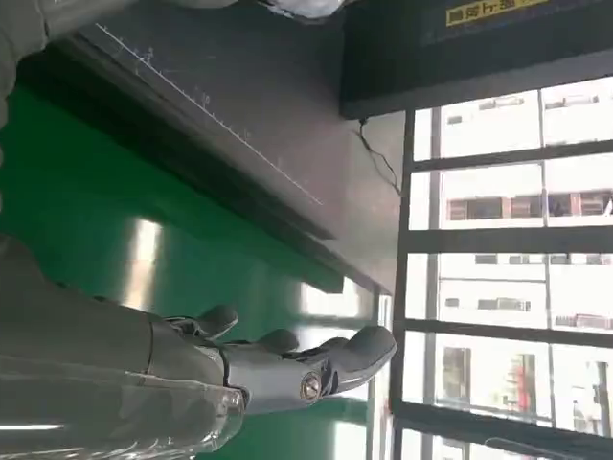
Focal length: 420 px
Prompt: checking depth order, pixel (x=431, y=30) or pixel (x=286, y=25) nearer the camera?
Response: Pixel (x=286, y=25).

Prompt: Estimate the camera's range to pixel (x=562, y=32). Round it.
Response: 38 centimetres.

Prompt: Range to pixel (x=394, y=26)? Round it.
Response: 46 centimetres.

